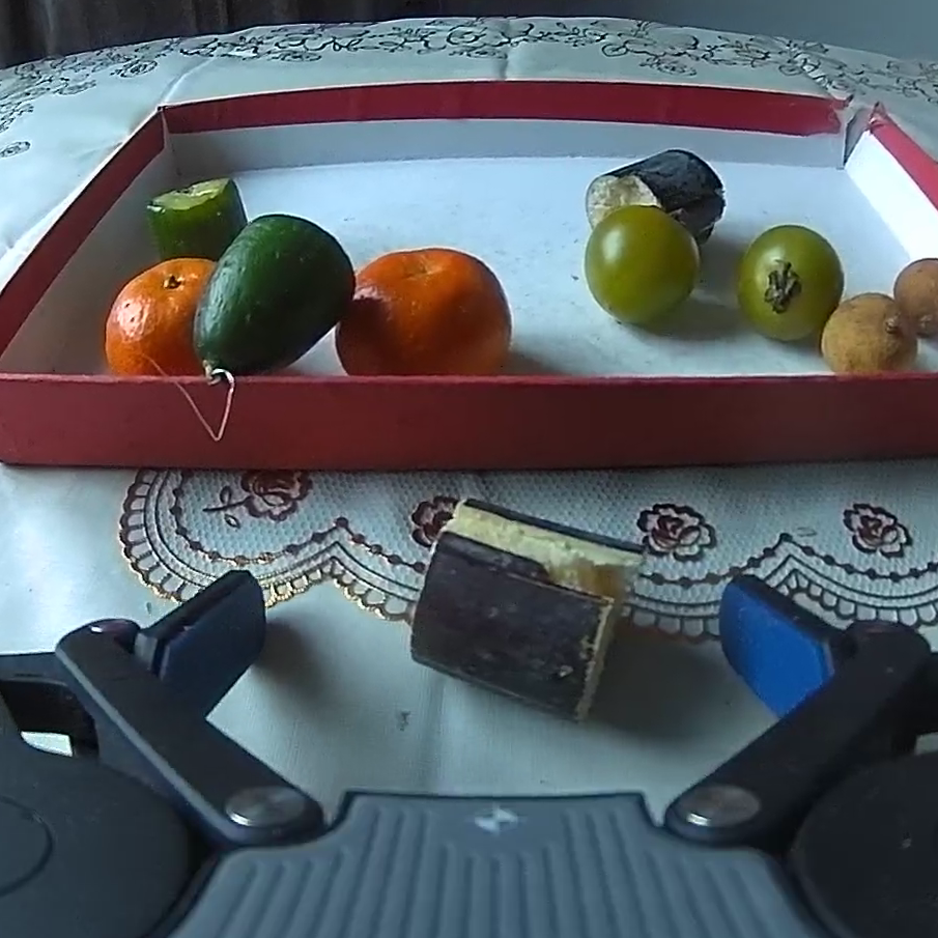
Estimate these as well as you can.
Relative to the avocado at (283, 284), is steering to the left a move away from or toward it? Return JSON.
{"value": "toward"}
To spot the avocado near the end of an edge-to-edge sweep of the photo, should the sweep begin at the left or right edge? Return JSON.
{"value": "right"}
